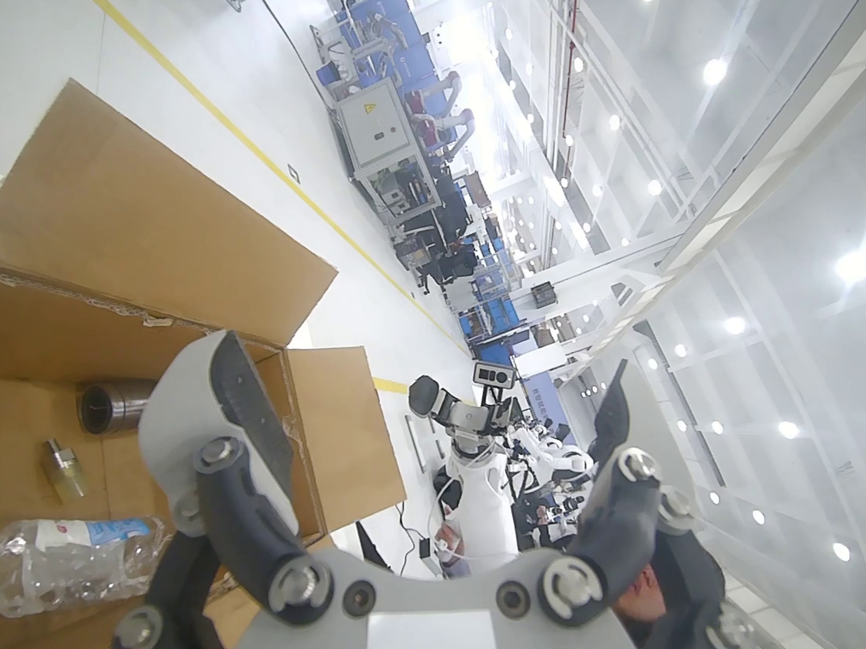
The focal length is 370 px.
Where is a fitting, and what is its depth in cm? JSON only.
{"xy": [65, 469], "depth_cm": 31.0}
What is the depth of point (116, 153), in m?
0.216
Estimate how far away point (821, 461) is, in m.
5.269
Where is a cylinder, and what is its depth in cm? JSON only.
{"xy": [110, 406], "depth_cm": 34.1}
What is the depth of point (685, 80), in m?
4.981
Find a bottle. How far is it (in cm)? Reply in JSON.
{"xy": [64, 558], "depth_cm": 26.2}
